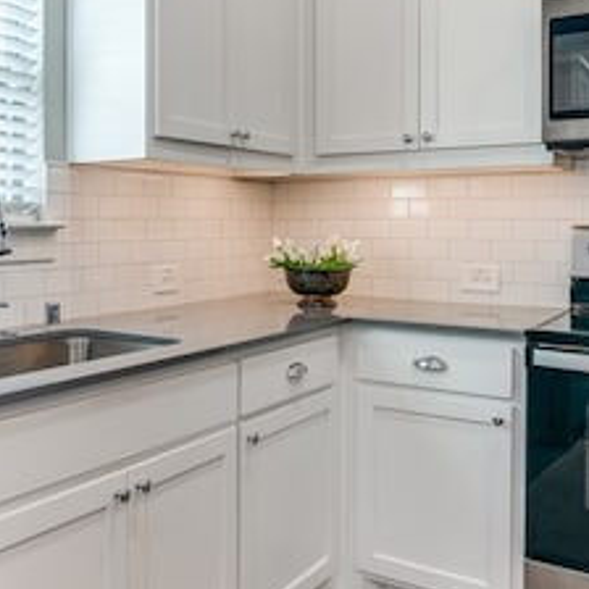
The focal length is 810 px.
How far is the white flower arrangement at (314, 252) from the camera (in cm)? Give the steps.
Edges: (267, 256), (360, 255)
Actual size ≈ 32.7 cm
Apparent size = √((360 - 267)² + (256 - 255)²) = 93 px
Depth = focal length · actual size / apparent size = 810 · 32.7 / 93 = 284.8 cm
